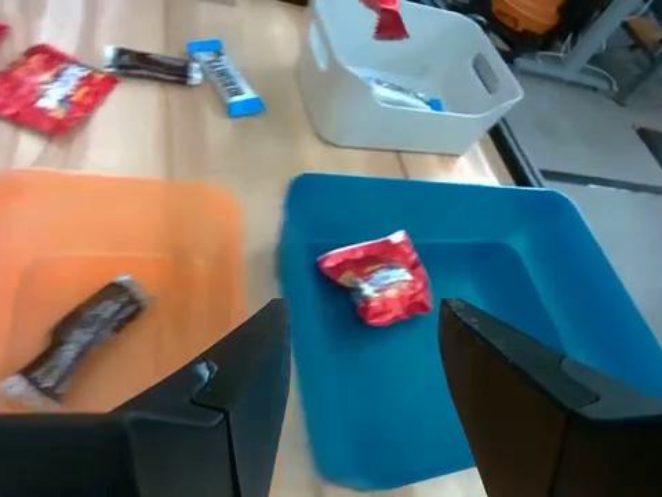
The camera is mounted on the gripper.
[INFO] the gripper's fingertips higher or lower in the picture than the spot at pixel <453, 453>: Higher
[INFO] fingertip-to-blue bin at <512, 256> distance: 33.7 centimetres
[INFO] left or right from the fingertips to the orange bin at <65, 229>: Left
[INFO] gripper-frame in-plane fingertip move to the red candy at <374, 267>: 1.7 centimetres right, 7.5 centimetres down
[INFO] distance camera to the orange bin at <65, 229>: 26.0 centimetres
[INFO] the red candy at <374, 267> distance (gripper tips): 22.2 centimetres
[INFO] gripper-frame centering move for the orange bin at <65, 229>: 16.9 centimetres left, 2.7 centimetres down
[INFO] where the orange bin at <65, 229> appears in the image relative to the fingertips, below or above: Above
